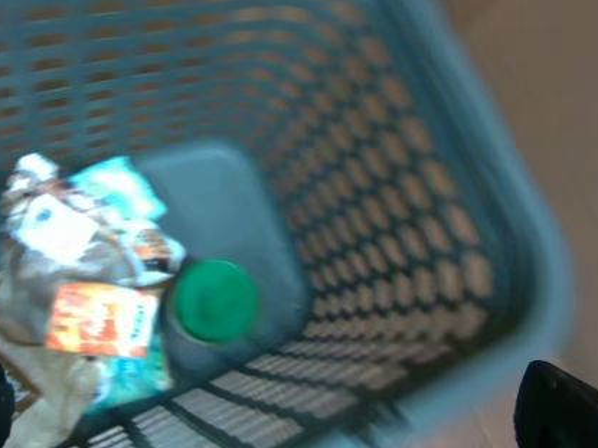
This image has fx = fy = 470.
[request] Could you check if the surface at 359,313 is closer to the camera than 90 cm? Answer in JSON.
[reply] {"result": true}
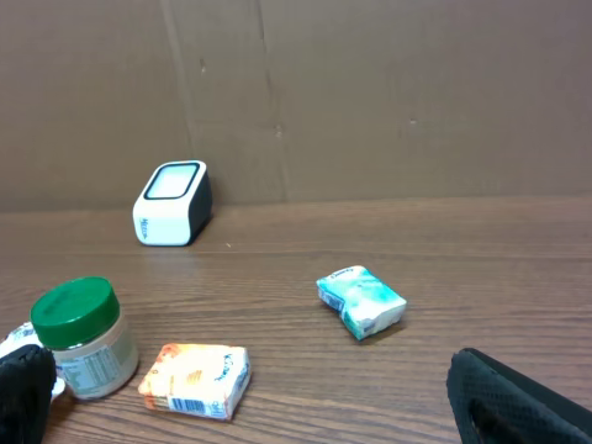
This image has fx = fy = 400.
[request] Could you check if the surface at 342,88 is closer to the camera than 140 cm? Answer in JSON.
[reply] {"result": true}
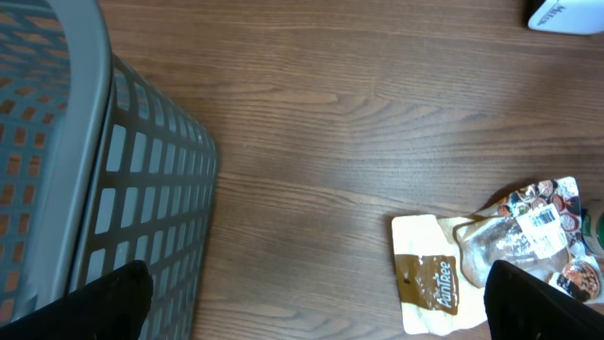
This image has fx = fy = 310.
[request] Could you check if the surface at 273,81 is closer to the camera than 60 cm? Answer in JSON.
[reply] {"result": true}
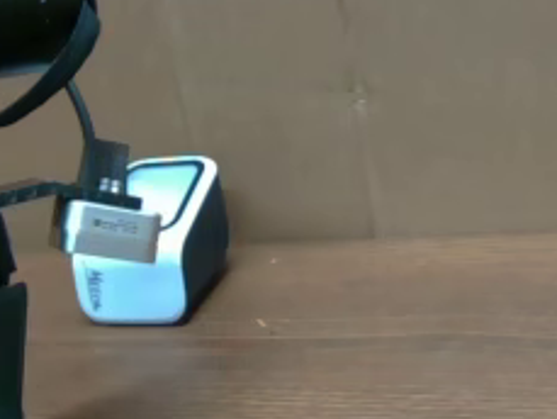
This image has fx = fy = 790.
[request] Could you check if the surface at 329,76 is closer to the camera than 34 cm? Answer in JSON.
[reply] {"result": false}
